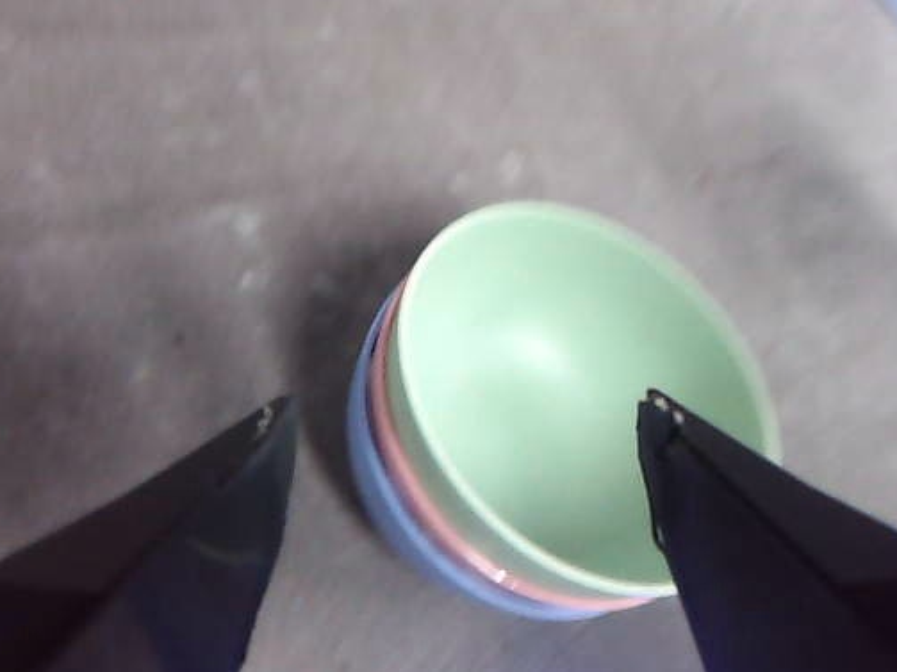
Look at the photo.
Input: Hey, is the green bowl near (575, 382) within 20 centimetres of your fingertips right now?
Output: No
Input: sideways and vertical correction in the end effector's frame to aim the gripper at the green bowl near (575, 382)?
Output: Right: 4.9 centimetres, down: 11.5 centimetres
